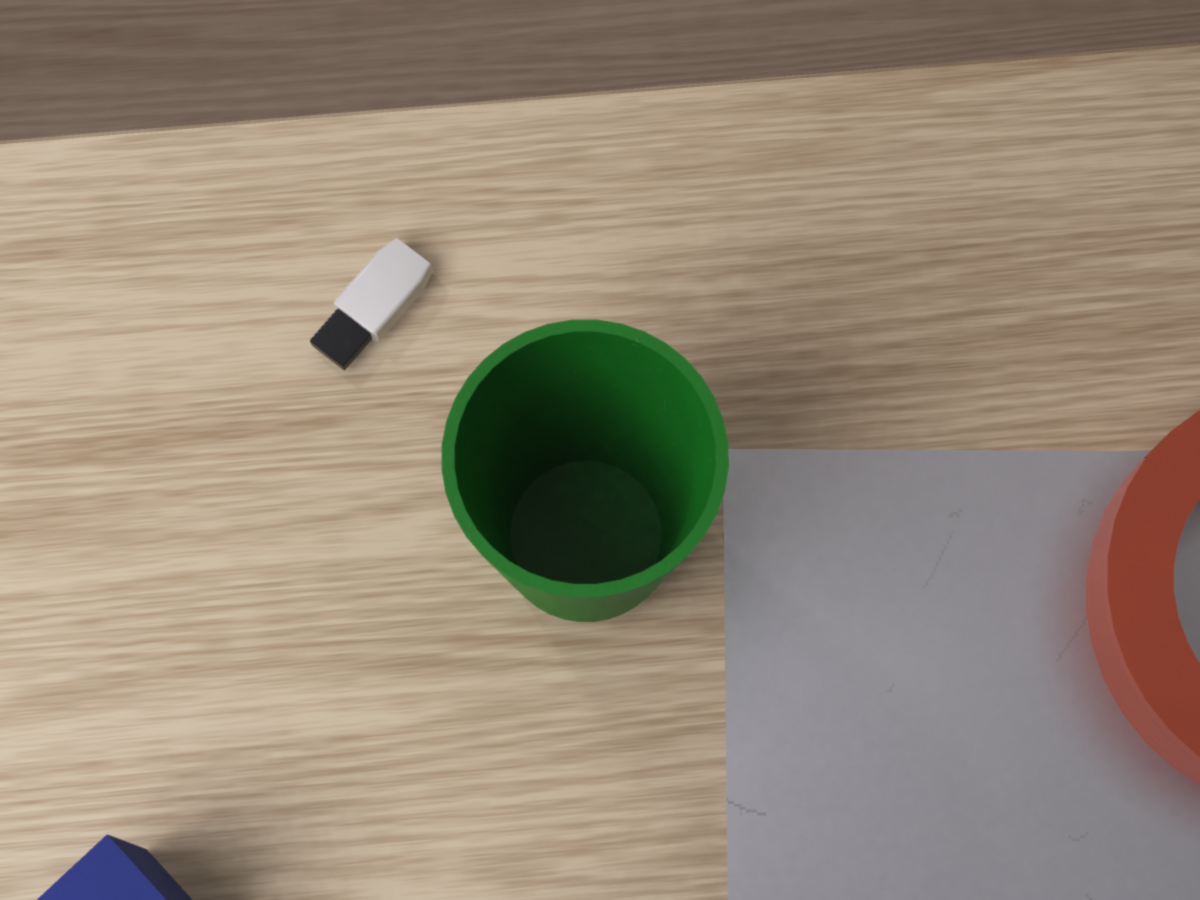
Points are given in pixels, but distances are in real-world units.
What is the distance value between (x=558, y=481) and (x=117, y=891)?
0.156 m

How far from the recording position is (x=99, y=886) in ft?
1.610

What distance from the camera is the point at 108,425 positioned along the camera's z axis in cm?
56.8

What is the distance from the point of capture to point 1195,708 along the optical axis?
0.524 meters

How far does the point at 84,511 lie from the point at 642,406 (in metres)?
0.158

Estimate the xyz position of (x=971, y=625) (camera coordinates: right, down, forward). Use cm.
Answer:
(9.8, 4.6, 55.4)

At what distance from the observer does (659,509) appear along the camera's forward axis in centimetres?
55.5

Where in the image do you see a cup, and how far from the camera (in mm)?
[585,464], 561 mm

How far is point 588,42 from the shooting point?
1.529m

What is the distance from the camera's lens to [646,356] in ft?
1.608

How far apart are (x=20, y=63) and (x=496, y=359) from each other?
3.746 ft

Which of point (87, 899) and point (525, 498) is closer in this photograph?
point (87, 899)

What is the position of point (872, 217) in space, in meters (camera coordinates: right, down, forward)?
(0.076, -0.065, 0.584)

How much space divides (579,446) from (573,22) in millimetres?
1030

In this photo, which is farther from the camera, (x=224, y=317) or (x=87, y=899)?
(x=224, y=317)

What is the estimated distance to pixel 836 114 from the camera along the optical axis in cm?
59.2

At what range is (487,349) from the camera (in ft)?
1.882

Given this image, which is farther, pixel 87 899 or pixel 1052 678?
pixel 1052 678
